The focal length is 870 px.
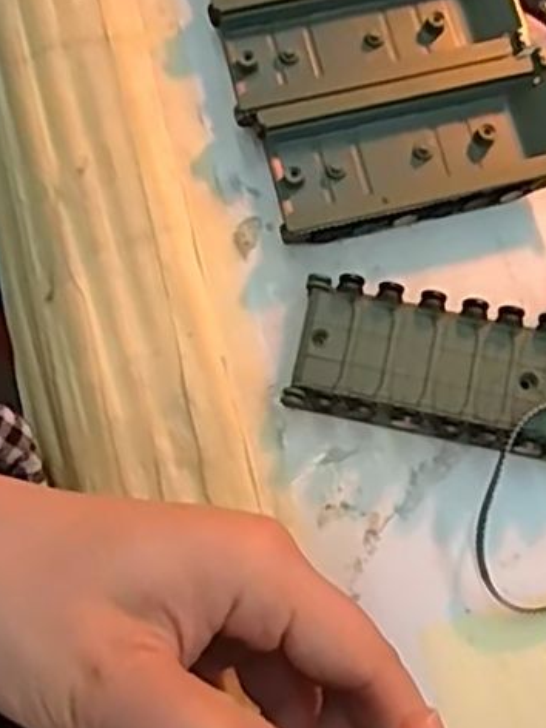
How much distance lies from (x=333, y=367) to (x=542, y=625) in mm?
102

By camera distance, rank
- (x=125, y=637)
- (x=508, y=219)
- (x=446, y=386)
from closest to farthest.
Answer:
(x=125, y=637), (x=446, y=386), (x=508, y=219)

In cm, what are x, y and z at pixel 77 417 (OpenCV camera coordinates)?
(-6.0, 1.7, 26.9)

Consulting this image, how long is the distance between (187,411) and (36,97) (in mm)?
119

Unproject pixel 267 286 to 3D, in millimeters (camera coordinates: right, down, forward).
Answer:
(-1, -25, 286)

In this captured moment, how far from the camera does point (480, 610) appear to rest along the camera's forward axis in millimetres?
263

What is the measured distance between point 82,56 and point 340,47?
0.09 metres

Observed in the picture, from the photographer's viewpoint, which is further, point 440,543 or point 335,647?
point 440,543

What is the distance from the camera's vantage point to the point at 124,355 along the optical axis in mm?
272

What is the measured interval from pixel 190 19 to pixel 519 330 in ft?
0.52

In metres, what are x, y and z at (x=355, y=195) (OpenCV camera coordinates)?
(0.027, -0.054, 0.280)

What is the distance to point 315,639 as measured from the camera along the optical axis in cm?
19.9

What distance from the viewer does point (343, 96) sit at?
287 mm

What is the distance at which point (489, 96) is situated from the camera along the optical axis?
29.1 centimetres

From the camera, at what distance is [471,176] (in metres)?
0.28

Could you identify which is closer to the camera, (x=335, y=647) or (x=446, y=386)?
(x=335, y=647)

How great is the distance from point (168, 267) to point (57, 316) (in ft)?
0.13

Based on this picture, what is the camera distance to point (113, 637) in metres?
0.18

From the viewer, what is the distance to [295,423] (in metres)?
0.28

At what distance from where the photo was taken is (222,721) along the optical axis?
16.6cm

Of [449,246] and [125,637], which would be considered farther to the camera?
[449,246]

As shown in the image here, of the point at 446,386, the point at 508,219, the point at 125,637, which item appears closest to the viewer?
the point at 125,637

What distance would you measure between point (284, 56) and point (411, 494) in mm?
153
